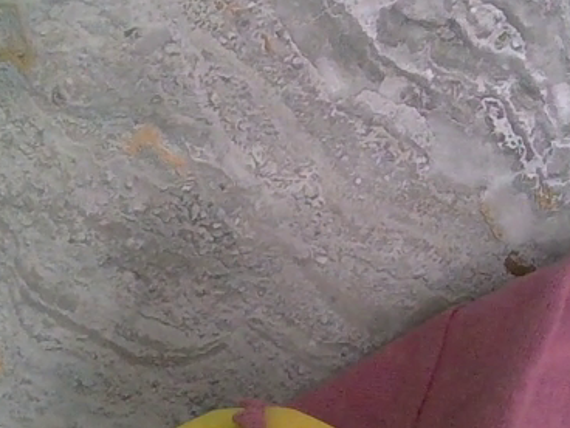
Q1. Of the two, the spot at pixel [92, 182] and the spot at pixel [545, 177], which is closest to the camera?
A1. spot at pixel [92, 182]

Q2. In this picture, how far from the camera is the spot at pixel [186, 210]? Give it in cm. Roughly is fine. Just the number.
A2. 14

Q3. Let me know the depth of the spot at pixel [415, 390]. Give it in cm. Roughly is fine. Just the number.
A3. 15

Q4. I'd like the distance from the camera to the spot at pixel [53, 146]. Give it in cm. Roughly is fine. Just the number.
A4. 14

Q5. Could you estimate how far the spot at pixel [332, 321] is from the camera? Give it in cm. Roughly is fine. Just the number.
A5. 15

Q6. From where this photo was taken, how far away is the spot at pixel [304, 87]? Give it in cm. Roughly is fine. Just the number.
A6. 15

